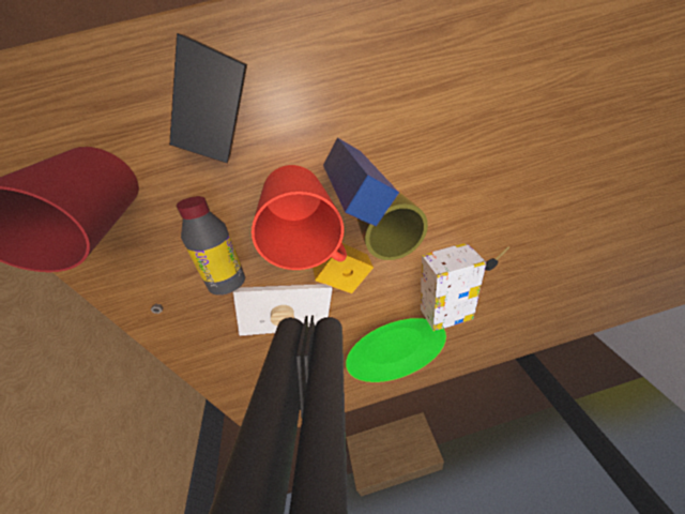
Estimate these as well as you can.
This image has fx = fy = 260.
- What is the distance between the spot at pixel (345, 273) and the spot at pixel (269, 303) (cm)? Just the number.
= 13.4
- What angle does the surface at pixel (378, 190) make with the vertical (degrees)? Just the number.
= 89
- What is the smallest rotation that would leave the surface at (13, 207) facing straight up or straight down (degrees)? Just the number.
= 88
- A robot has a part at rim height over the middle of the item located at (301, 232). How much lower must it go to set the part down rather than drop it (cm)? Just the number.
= 9.3
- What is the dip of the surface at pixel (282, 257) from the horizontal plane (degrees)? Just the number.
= 86
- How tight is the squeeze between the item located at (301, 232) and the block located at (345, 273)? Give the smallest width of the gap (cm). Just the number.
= 1.3
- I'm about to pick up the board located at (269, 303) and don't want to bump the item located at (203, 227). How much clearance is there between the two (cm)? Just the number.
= 3.5
